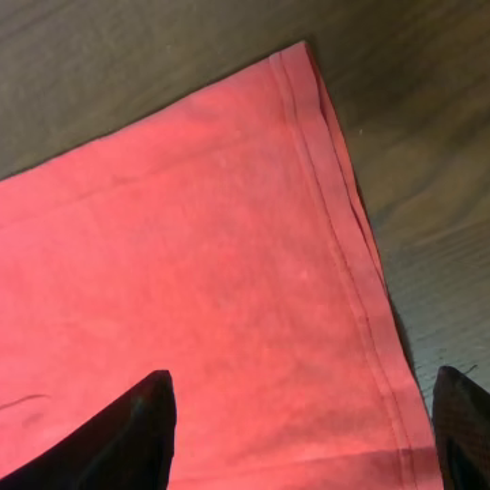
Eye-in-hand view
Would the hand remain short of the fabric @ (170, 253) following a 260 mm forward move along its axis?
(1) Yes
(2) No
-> 2
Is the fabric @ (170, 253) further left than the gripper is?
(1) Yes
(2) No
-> 1
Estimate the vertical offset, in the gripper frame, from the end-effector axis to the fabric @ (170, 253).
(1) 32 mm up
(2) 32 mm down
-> 2
